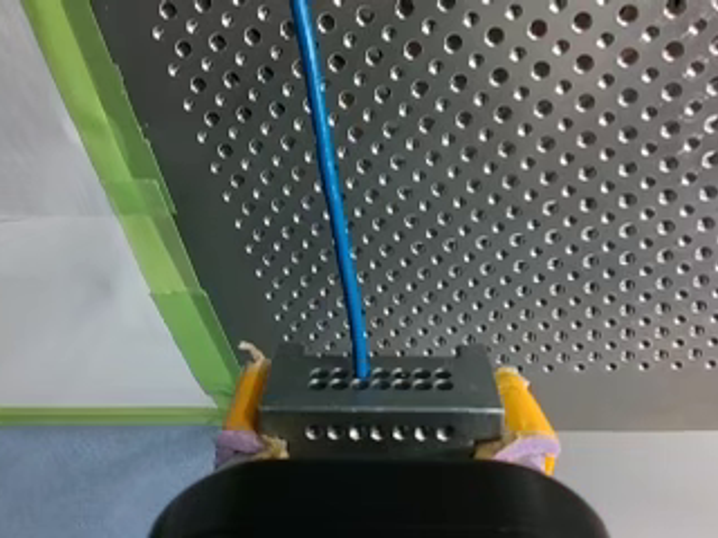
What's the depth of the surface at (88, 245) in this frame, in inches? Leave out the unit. 18.6
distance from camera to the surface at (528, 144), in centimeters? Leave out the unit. 35.8
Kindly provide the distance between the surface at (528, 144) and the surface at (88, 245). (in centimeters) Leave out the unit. 30.3
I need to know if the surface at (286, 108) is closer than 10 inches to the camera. no
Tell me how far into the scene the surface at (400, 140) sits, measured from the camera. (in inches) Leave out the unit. 14.6
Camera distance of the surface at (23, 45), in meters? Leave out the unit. 0.384
